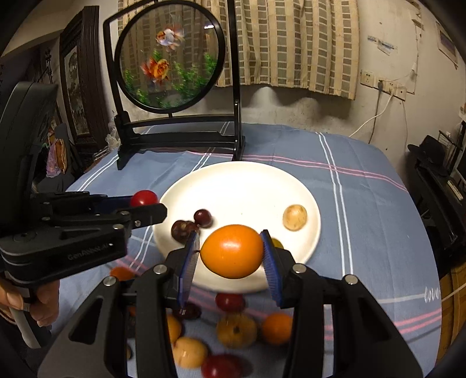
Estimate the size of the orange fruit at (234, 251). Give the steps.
Actual span ≈ 3.7 cm
Edges: (200, 251), (263, 251)
Apparent span = 263 - 200 = 63 px
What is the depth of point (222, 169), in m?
0.356
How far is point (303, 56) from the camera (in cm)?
65.2
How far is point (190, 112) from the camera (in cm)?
108.1
